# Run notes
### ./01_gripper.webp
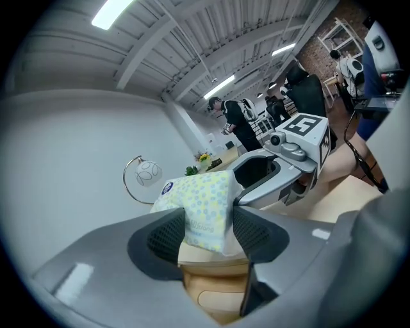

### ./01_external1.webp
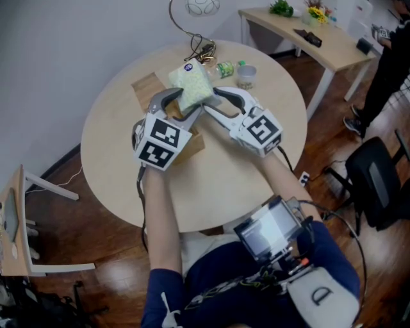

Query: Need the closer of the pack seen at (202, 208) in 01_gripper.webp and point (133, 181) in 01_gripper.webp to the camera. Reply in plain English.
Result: Going with the pack seen at (202, 208) in 01_gripper.webp.
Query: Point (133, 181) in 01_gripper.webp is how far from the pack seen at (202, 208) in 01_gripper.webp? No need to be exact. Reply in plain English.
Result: About 1.21m, straight-line.
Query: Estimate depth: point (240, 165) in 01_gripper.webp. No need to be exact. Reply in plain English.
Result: I'd estimate 0.17m.
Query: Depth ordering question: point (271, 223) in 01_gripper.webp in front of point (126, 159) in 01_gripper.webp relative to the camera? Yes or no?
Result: yes
